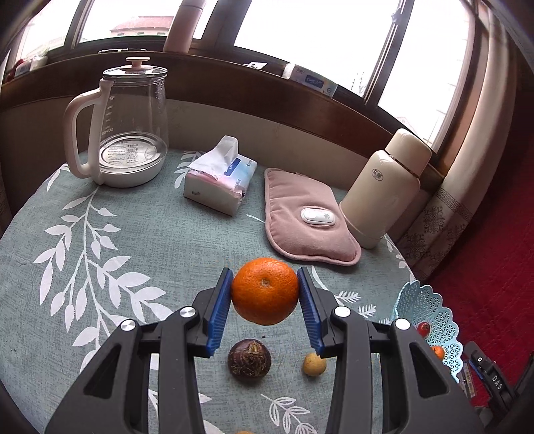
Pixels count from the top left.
Prompt: Tap the kettle on its right side, camera view. Does the kettle end up closer or farther, relative to the small yellow fruit at pixel [314, 365]?
A: closer B: farther
Response: B: farther

Prompt: If a robot used the orange at pixel [266, 283]'s position as its estimate of where the kettle is, which way would that estimate be off in the image, left or right?
A: left B: right
Response: B: right

Prompt: If this picture were rotated 90 degrees clockwise, which of the kettle or the small yellow fruit at pixel [314, 365] would be further left?
A: the kettle B: the small yellow fruit
Response: B: the small yellow fruit

Prompt: Calling sorted(objects, key=lambda o: o.y) on pixel coordinates with y pointing down, which is last, the dark passion fruit at pixel [249, 358] or the tissue pack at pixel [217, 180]?
A: the tissue pack B: the dark passion fruit
Response: B: the dark passion fruit

Prompt: If you could just squeeze the orange at pixel [266, 283] through an opening, would the tissue pack make it through that same opening?
A: no B: yes
Response: A: no

Prompt: If the camera may only move in a straight line, which of the orange at pixel [266, 283] or the tissue pack is the shorter trip to bump?
A: the orange B: the tissue pack
Response: A: the orange

